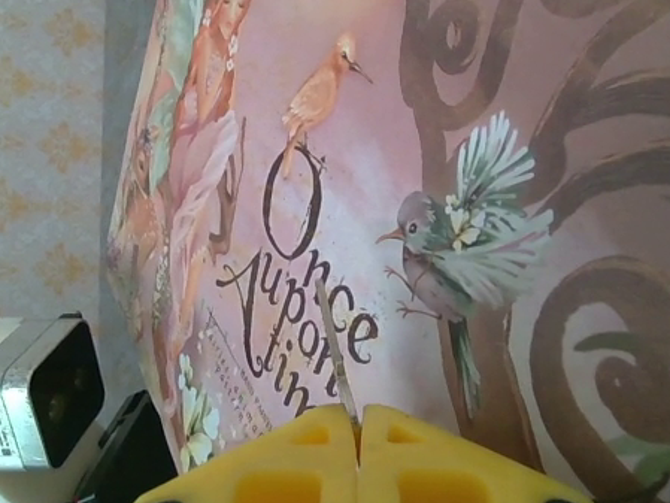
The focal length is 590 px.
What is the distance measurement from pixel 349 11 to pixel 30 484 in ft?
0.703

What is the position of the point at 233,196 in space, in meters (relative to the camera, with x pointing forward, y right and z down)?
(0.163, -0.028, -0.016)

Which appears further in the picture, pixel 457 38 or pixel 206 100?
pixel 206 100

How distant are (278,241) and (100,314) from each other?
1.884 feet

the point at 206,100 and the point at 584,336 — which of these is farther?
the point at 206,100

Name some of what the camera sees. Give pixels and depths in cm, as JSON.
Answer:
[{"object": "thin key", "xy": [337, 357], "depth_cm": 12.1}]

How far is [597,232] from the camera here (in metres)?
0.071

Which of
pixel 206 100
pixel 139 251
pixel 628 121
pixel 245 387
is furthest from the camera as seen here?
pixel 139 251

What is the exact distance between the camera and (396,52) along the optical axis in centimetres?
10.3

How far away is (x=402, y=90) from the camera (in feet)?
0.336

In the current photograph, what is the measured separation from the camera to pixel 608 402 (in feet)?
0.232

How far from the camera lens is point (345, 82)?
11.7 centimetres

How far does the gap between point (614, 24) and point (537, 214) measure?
1.02 inches

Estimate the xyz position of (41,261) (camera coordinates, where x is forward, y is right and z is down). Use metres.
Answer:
(0.679, -0.335, 0.011)

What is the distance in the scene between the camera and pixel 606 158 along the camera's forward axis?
70 millimetres

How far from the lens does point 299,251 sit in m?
0.133

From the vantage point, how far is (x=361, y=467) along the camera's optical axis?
7.3 centimetres
